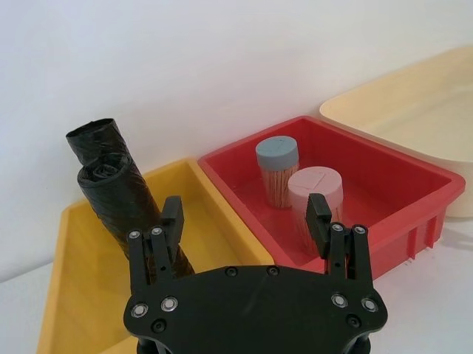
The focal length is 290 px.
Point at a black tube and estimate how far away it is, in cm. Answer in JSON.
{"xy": [92, 140], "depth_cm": 28.0}
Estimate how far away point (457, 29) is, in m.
0.52
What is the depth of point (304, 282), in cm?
11.3
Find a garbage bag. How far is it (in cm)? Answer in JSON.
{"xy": [118, 199], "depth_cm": 20.7}
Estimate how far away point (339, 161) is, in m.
0.41
